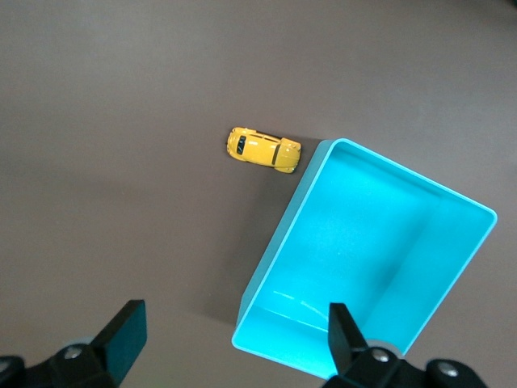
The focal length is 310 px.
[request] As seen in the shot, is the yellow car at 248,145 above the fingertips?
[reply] Yes
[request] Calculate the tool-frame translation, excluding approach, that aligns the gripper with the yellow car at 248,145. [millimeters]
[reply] Left 3 millimeters and up 97 millimeters
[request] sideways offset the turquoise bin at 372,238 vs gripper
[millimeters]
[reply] Right 197 millimeters
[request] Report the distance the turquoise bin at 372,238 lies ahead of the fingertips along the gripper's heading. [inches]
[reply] 13.3 inches
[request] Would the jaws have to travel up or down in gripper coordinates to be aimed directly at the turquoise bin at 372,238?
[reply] Down
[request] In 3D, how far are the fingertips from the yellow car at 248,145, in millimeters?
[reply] 299 millimeters
